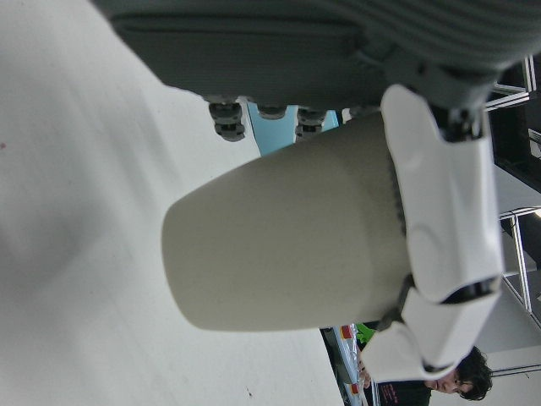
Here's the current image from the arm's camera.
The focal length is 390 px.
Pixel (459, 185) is 16.5 cm above the table.
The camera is 15.0 cm above the table.
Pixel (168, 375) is 0.0 cm above the table.
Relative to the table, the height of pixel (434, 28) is 16.5 cm.
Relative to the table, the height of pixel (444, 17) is 16.6 cm.
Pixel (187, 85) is 11.5 cm above the table.
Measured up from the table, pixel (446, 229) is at 16.1 cm.
